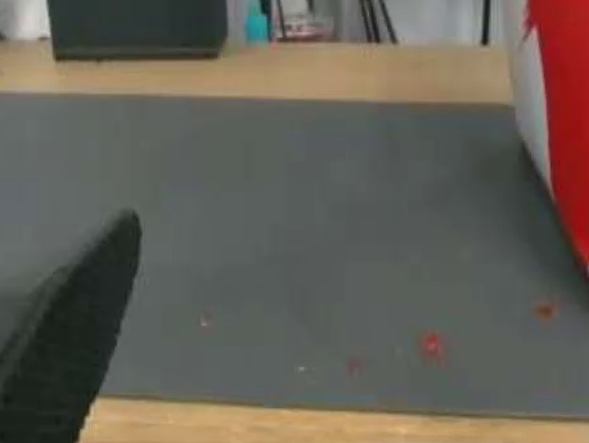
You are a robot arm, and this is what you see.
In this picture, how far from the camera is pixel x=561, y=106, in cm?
28.2 centimetres
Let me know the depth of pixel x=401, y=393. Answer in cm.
24.1 centimetres
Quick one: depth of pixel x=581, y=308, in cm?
28.4 centimetres
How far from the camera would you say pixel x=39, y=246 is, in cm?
38.3 centimetres
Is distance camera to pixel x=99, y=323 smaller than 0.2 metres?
yes
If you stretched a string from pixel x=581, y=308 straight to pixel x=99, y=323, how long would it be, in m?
0.245 metres
